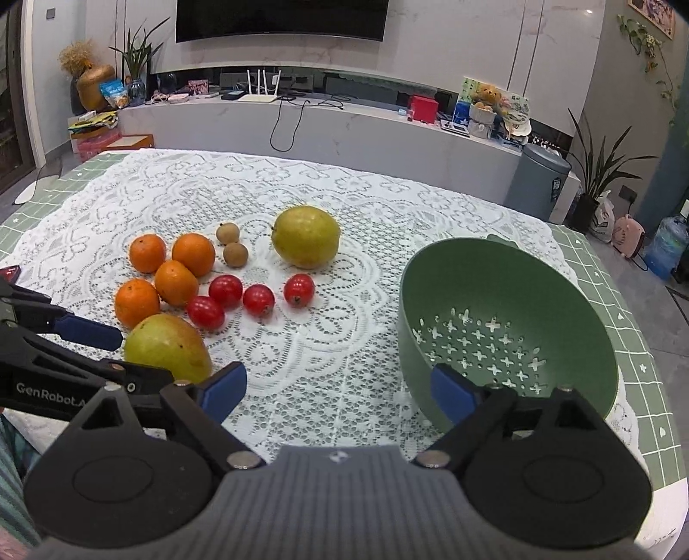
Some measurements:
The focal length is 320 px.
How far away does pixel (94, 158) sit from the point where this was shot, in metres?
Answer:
0.57 m
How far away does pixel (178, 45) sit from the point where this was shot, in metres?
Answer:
1.37 m
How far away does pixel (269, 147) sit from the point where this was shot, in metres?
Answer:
1.55 m
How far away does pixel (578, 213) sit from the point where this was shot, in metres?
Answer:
1.44 m
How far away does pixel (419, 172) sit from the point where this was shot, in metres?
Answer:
1.51 m
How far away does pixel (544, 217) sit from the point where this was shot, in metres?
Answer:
1.27 m
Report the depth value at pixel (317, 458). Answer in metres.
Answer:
0.05 m
